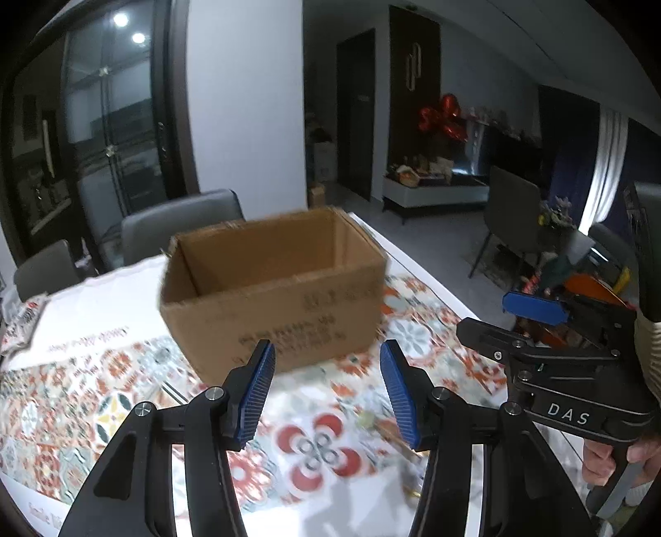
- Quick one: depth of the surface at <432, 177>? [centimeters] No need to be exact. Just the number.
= 217
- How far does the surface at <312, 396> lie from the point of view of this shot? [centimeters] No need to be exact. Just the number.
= 29
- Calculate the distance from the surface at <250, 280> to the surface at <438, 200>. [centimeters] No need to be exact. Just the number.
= 245
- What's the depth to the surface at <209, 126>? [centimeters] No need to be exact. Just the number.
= 99
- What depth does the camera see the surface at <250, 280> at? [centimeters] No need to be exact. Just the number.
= 37
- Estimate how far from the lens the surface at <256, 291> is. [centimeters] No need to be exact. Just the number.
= 21
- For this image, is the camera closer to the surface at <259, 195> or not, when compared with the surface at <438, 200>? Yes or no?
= yes
